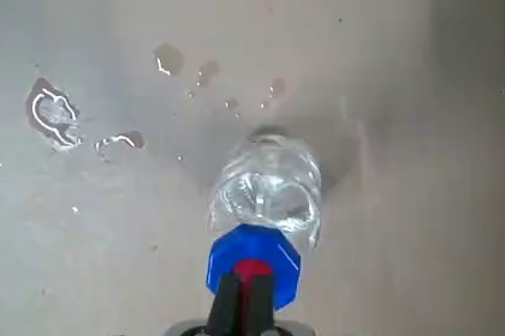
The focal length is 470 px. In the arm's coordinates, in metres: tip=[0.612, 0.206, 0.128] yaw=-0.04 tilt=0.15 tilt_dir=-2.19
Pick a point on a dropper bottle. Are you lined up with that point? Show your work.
Dropper bottle: at (262, 204)
Spot straight below the gripper: (265, 228)
Gap right in the image ≈ -0.002 m
Gap up in the image ≈ 0.010 m
Image right, in the arm's axes = (cos(yaw), sin(yaw)) = (cos(-0.04), sin(-0.04)) = (0.999, -0.040)
Image up, in the arm's axes = (-sin(yaw), cos(yaw)) = (0.040, 0.999)
Move = gap right × image right + gap up × image up = -0.002 × (0.999, -0.040) + 0.010 × (0.040, 0.999) = (-0.002, 0.010) m
New position = tip + move = (0.612, 0.206) + (-0.002, 0.010) = (0.610, 0.216) m
Length of the move = √((-0.002)² + 0.010²) = 0.010 m
Lined up (within 0.02 m)? 0.010 < 0.02, so yes
